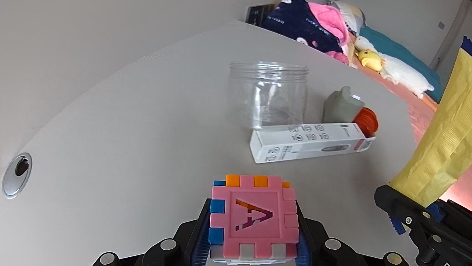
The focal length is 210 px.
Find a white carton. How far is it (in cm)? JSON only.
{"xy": [272, 143], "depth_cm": 19.1}
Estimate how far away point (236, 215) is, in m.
0.09
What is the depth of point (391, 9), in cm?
176.1
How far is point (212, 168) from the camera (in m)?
0.20
